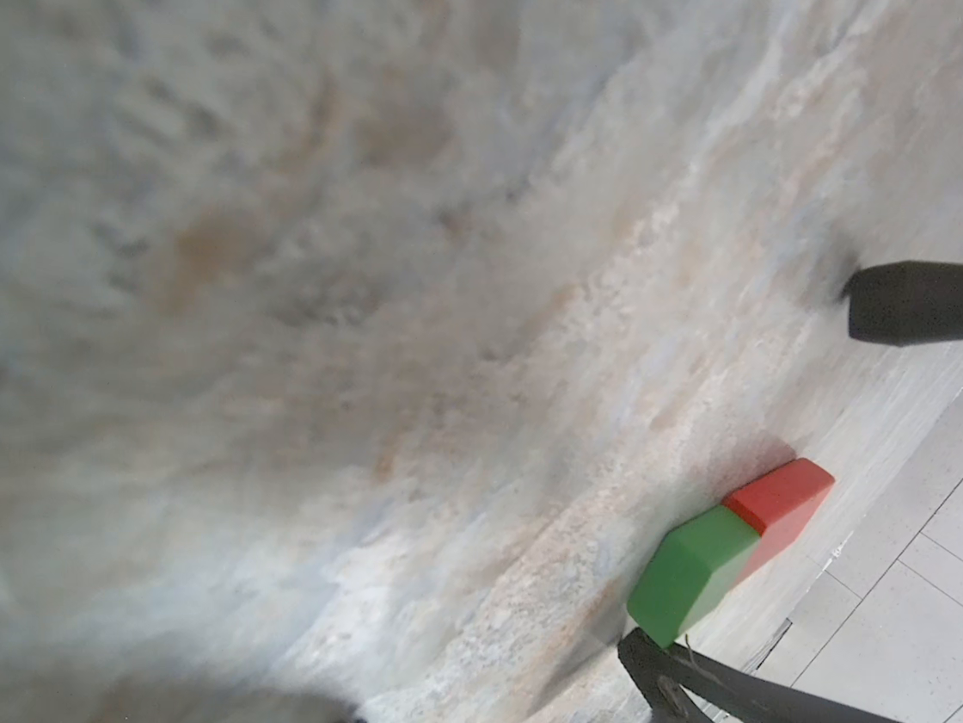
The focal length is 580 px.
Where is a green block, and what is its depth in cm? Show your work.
Location: (700, 557)
Endpoints: (641, 626), (738, 517)
Size in pixels = sqrt((738 - 641)**2 + (626 - 517)**2) = 146 px
True size ~ 4.0 cm
Depth = focal length * true size / size in pixels = 580 * 4.0 / 146 = 15.9 cm
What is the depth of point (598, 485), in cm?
10.8
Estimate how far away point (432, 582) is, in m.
0.09
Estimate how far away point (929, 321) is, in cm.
12.9
